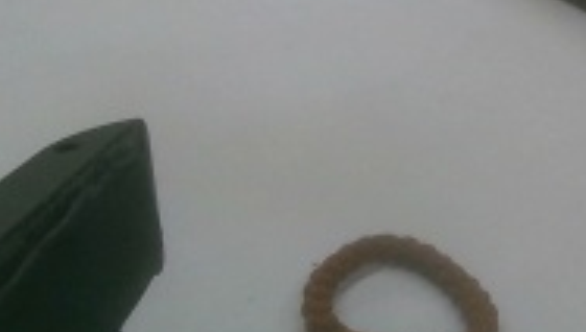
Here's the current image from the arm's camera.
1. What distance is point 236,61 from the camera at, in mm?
308 millimeters
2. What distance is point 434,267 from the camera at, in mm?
202 millimeters
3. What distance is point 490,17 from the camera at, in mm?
350 millimeters
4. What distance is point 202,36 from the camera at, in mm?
329 millimeters
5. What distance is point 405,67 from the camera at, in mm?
305 millimeters
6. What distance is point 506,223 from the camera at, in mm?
219 millimeters
